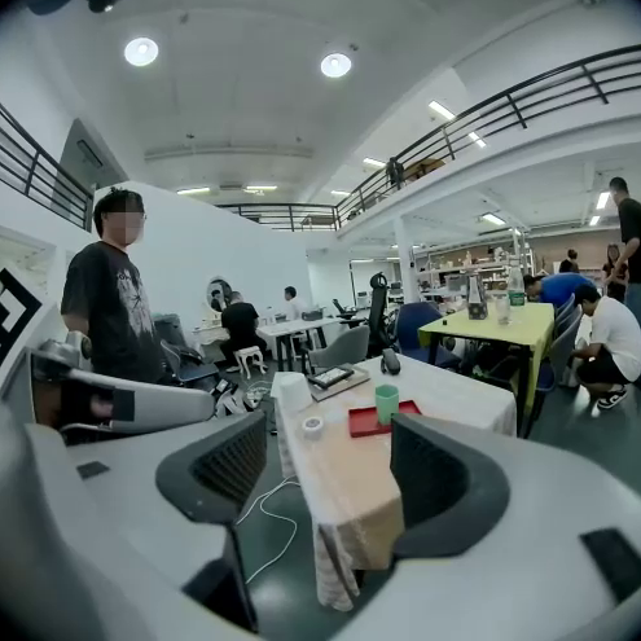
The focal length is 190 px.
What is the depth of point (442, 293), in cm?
323.7
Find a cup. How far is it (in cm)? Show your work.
Position in the image: (385, 402)
Endpoints: (386, 383), (386, 424)
Size in the image = 424 - 383 = 41 px
Physical size ≈ 10.4 cm
Depth = focal length * physical size / size in the image = 190 * 10.4 / 41 = 48.2 cm
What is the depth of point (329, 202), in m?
5.372
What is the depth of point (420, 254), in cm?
357.7
